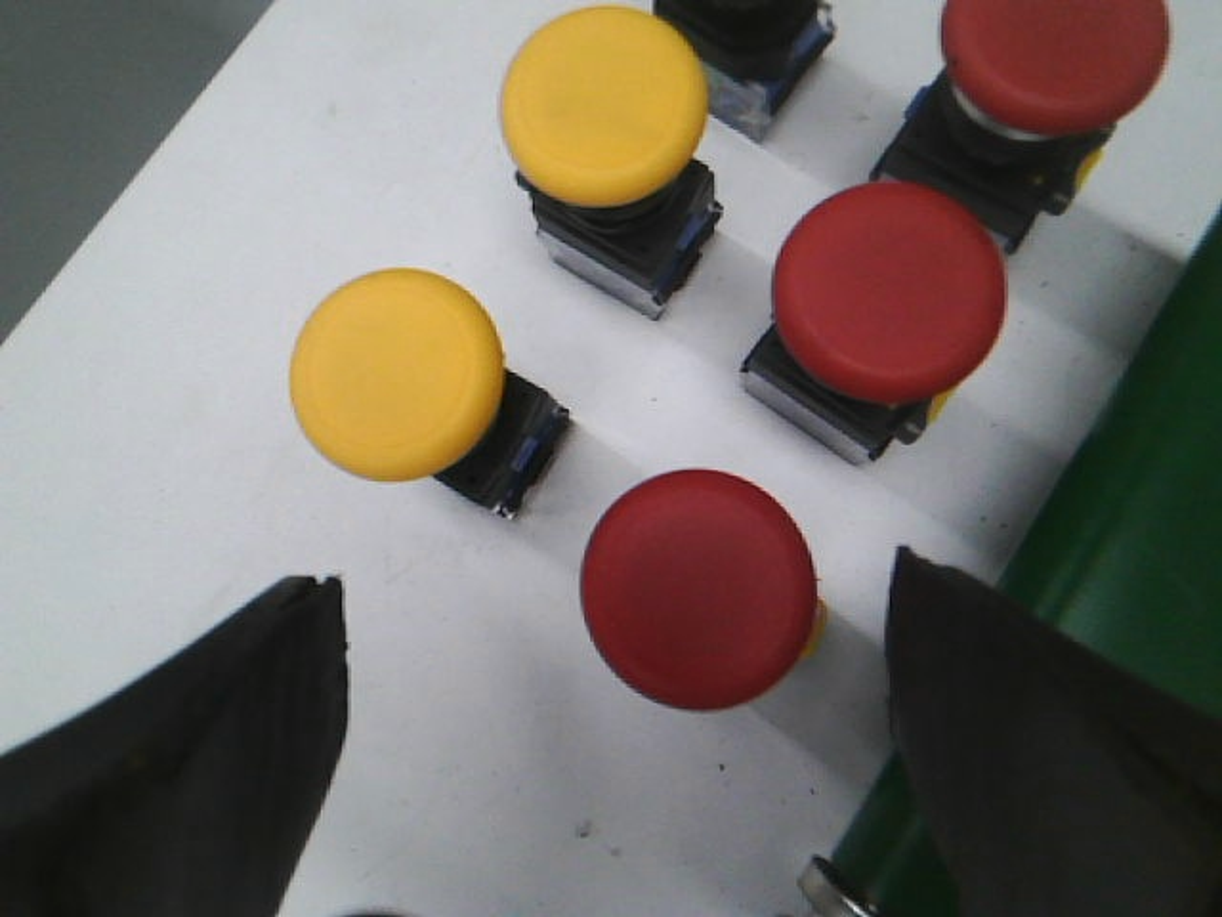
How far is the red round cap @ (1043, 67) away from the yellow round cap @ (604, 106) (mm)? approx. 75 millimetres
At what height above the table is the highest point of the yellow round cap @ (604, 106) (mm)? approx. 75 millimetres
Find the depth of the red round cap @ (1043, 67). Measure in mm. approx. 161 millimetres
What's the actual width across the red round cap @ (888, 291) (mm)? approx. 37 millimetres
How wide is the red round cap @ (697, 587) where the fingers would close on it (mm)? approx. 38 millimetres
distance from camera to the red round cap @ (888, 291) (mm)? approx. 155 millimetres
